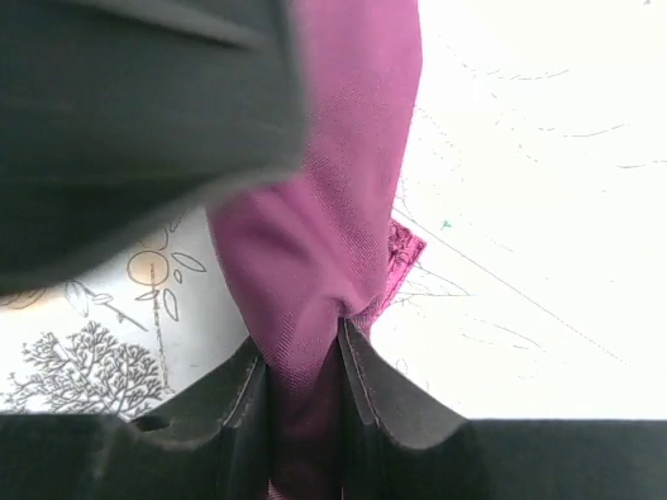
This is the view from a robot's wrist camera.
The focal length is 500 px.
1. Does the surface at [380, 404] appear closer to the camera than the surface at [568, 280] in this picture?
Yes.
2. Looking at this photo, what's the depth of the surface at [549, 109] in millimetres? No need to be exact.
153
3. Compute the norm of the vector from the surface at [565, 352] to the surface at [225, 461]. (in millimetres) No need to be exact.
140
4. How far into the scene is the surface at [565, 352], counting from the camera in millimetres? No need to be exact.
167
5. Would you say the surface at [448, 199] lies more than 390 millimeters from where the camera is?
No.
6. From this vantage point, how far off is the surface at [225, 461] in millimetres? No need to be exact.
61
